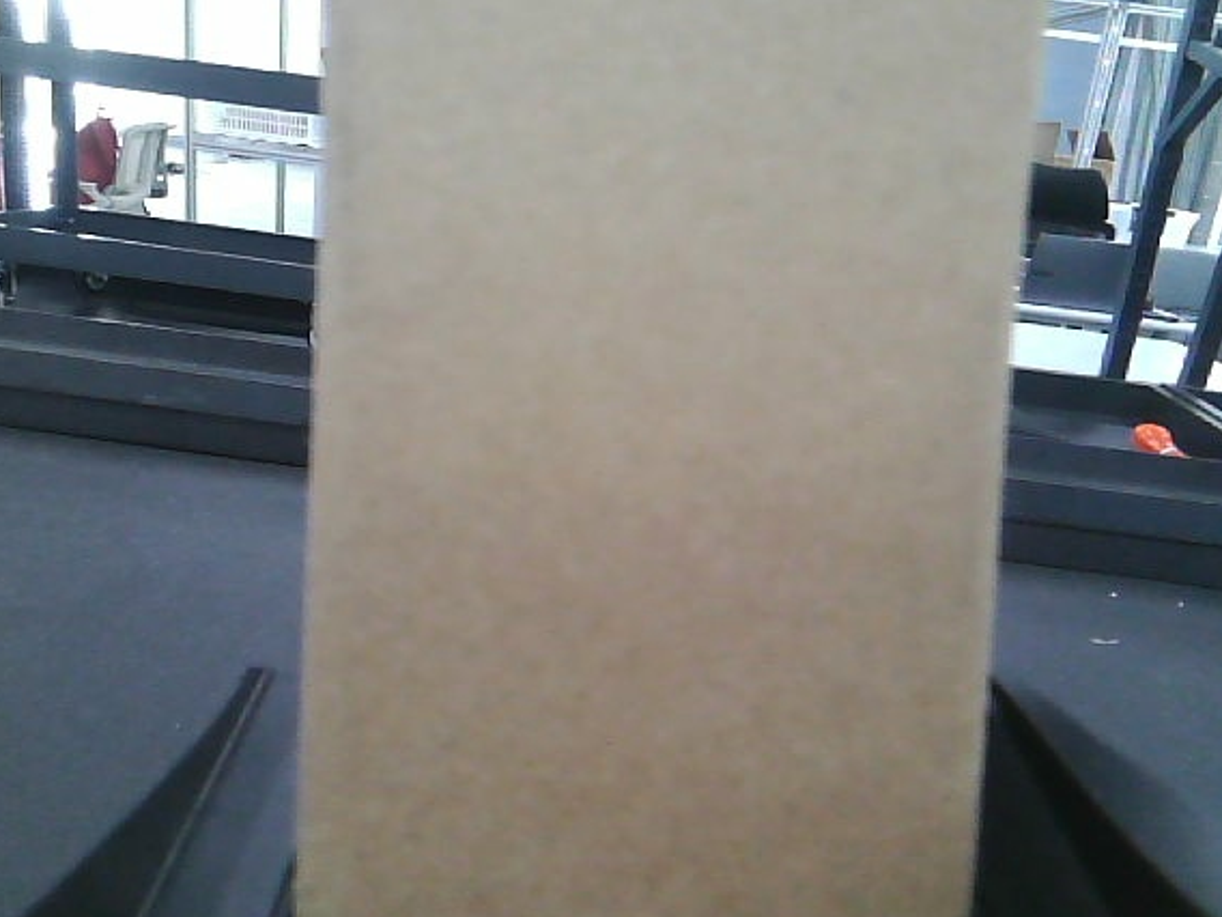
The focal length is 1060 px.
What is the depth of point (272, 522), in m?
0.885
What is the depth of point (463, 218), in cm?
8.6
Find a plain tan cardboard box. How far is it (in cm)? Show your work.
Location: (665, 328)
Endpoints: (314, 465), (997, 490)
Size in pixels = √((997 - 314)² + (490 - 465)²) = 683 px
Real size ≈ 5.6 cm
Depth = focal length × real size / size in pixels = 1060 × 5.6 / 683 = 8.7 cm
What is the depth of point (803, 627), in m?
0.087
